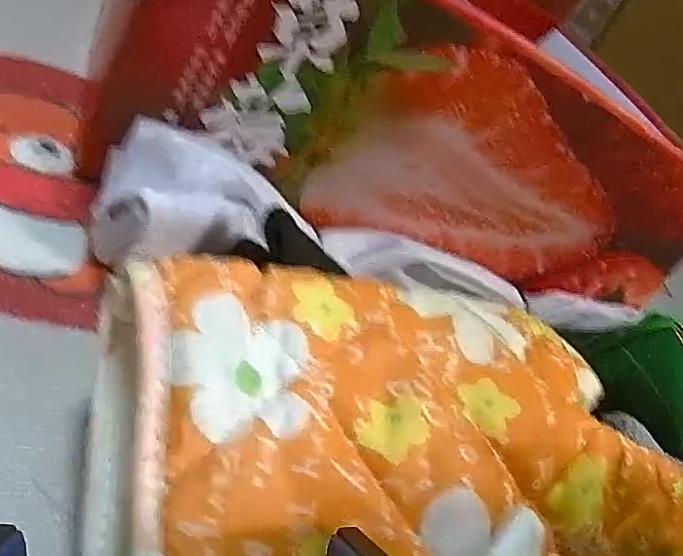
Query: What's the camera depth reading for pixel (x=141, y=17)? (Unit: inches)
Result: 9.5 inches
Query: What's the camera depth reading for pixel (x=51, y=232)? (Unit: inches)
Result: 9.6 inches
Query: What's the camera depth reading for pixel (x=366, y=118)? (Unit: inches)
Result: 11.2 inches
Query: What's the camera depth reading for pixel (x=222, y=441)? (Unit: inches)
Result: 6.0 inches
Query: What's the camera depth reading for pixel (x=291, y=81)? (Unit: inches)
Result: 10.6 inches
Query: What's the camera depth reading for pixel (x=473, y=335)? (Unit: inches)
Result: 8.2 inches
